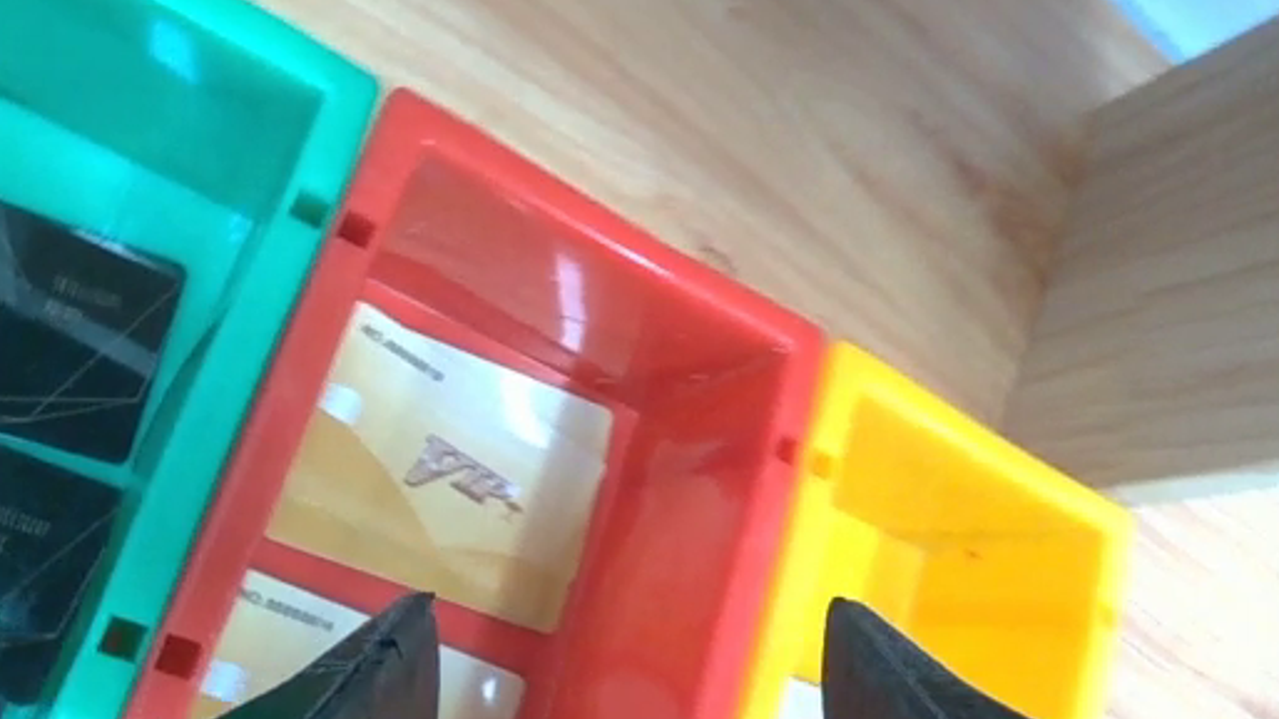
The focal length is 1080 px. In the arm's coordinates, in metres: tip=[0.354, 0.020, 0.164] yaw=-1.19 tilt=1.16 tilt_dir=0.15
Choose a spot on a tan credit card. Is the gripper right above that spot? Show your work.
Tan credit card: pixel (446, 471)
Where the gripper would land: (358, 664)
Gap right in the picture ≈ 0.019 m
Gap up in the picture ≈ 0.053 m
Picture right, in the arm's axes = (cos(yaw), sin(yaw)) = (cos(-1.19), sin(-1.19)) = (0.372, -0.928)
Picture up, in the arm's axes = (-sin(yaw), cos(yaw)) = (0.928, 0.372)
Move = gap right * picture right + gap up * picture up = 0.019 * (0.372, -0.928) + 0.053 * (0.928, 0.372) = (0.056, 0.002) m
Goal = tip + move = (0.354, 0.020) + (0.056, 0.002) = (0.410, 0.022) m
Distance to move = sqrt(0.056^2 + 0.002^2) = 0.056 m
Lined up (within 0.02 m)? 0.056 >= 0.02, so no
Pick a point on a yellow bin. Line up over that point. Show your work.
Yellow bin: pixel (946, 531)
Where the gripper would land: (358, 664)
Gap right in the picture ≈ 0.181 m
Gap up in the picture ≈ 0.047 m
Picture right, in the arm's axes = (cos(yaw), sin(yaw)) = (cos(-1.19), sin(-1.19)) = (0.372, -0.928)
Picture up, in the arm's axes = (-sin(yaw), cos(yaw)) = (0.928, 0.372)
Move = gap right * picture right + gap up * picture up = 0.181 * (0.372, -0.928) + 0.047 * (0.928, 0.372) = (0.111, -0.150) m
Goal = tip + move = (0.354, 0.020) + (0.111, -0.150) = (0.465, -0.130) m
Distance to move = sqrt(0.111^2 + (-0.150)^2) = 0.187 m
Lined up before the move (within 0.02 m)? 0.187 >= 0.02, so no
